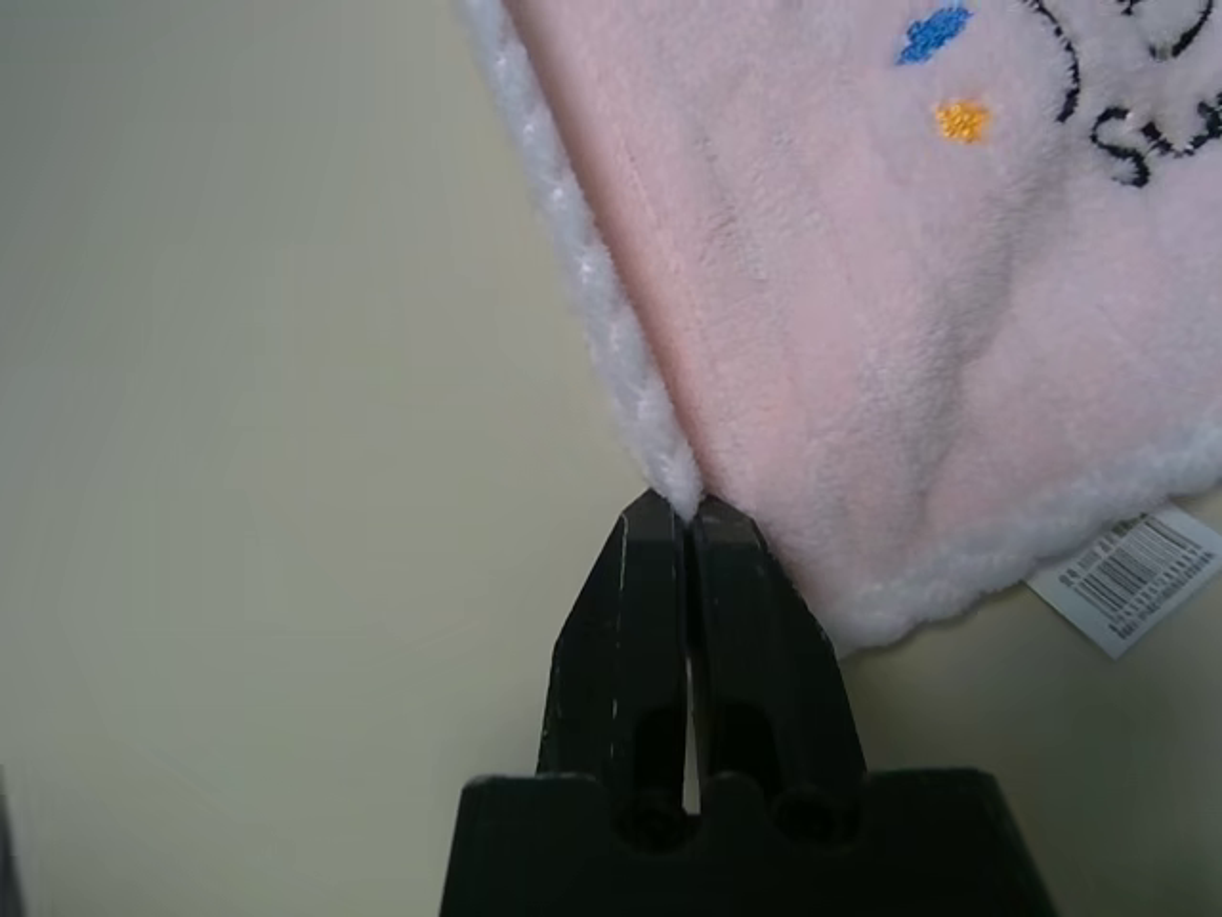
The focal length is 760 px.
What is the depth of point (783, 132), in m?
0.122
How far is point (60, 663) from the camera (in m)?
0.139
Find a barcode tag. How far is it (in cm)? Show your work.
Pixel: (1129, 579)
Endpoints: (1102, 534), (1169, 614)
Size in pixels = √((1169 − 1102)² + (614 − 534)²) = 104 px
Physical size ≈ 1.5 cm
Distance = focal length × physical size / size in pixels = 760 × 1.5 / 104 = 11.0 cm
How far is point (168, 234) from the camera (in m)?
0.142
